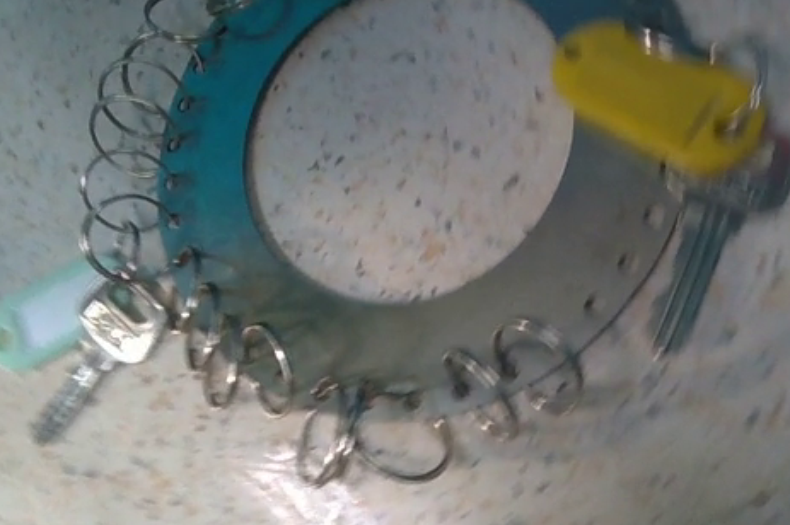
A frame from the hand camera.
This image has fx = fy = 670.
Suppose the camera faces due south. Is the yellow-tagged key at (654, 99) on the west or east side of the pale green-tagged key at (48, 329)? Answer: west
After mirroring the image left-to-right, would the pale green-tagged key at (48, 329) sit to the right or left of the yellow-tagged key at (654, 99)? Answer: right
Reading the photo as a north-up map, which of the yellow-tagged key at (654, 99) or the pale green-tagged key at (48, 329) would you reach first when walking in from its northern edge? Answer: the yellow-tagged key
